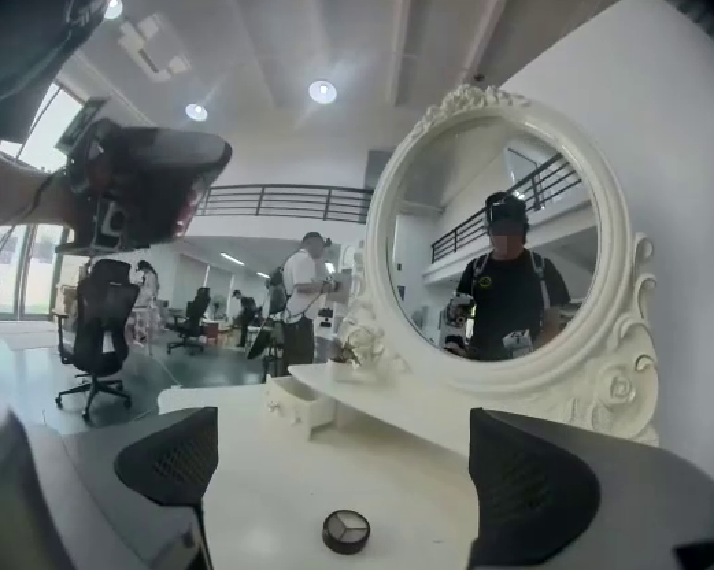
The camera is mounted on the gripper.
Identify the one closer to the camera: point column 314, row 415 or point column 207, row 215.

point column 314, row 415

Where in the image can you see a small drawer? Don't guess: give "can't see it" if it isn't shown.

column 299, row 400

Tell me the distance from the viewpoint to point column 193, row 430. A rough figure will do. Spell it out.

five centimetres

